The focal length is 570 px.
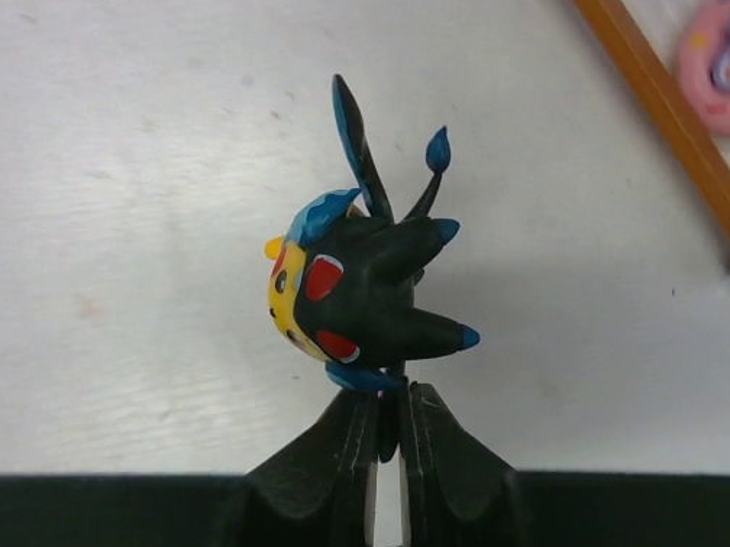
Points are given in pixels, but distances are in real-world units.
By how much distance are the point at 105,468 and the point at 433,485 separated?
213 millimetres

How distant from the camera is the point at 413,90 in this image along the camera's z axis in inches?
9.62

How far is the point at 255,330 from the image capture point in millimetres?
244

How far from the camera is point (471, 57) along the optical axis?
245 mm

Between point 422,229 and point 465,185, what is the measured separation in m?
0.14

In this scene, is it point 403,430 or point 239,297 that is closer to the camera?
point 403,430

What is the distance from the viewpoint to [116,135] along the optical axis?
0.792 ft

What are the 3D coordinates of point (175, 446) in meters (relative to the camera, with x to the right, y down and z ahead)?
(-0.081, 0.074, 0.244)

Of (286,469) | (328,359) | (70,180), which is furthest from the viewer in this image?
(70,180)

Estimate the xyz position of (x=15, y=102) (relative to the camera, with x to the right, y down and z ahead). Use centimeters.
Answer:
(-14.3, -7.0, 24.0)

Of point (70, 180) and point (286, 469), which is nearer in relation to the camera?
point (286, 469)

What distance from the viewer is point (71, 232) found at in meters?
0.24

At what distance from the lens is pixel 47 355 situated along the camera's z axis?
0.795 feet

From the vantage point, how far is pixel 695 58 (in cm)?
22.8

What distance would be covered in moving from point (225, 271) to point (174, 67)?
0.09 meters

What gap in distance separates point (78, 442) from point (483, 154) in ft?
0.69

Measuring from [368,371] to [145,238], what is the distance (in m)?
0.15

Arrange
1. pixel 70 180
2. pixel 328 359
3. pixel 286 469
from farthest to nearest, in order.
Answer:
1. pixel 70 180
2. pixel 328 359
3. pixel 286 469

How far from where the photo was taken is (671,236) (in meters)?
0.25

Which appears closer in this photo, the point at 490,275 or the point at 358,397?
the point at 358,397

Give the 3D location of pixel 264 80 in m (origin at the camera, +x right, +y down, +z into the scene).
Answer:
(-0.042, -0.081, 0.243)

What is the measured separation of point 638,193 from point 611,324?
0.06 meters

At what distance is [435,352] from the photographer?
0.389 feet
